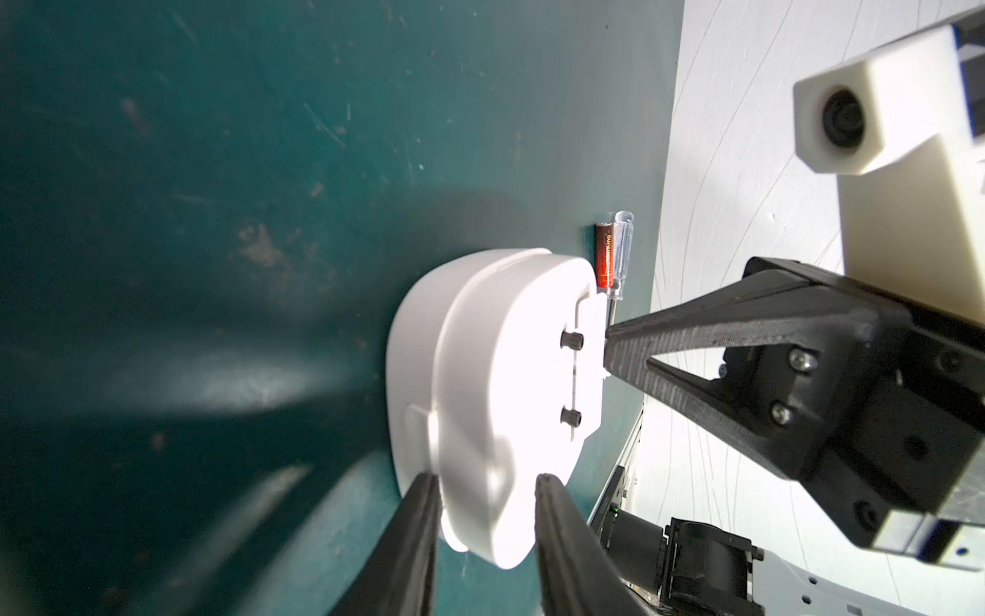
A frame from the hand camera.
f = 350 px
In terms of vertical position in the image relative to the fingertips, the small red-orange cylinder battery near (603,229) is further up.
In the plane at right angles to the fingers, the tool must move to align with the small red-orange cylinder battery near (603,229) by 9 cm to the right and 1 cm up.
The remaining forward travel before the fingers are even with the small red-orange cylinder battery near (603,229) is 19 cm.
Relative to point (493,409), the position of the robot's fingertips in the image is lower.
